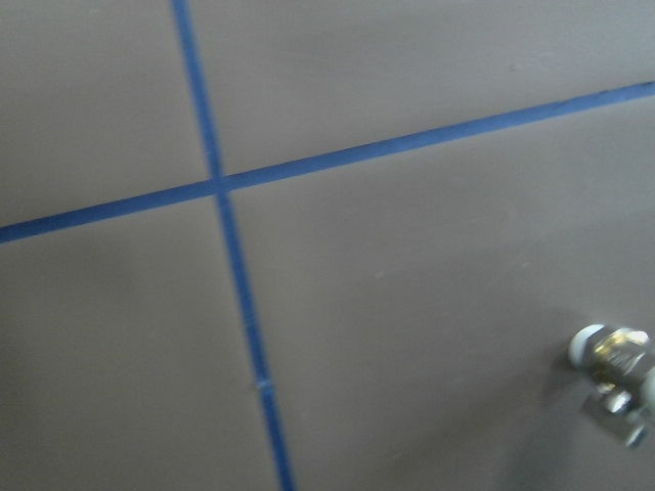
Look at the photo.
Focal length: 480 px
Q: How far do you reckon point x=57, y=359 is from point x=376, y=312? I need it in millimetres.
A: around 208 millimeters
Q: From where this photo was taken, how far away is point x=57, y=359? I need it in millimetres.
A: around 306 millimeters
Q: How far off is point x=461, y=61 from whoever took this picture? I need it in millimetres.
A: around 315 millimeters
Q: distance point x=259, y=371 and point x=461, y=61
I need it in millimetres.
A: around 245 millimeters
Q: Tell me how far into the scene point x=512, y=184 sits, measured from the camera. I need it in millimetres.
A: around 321 millimeters
Q: the depth at point x=259, y=371? I need it in millimetres.
A: around 315 millimeters
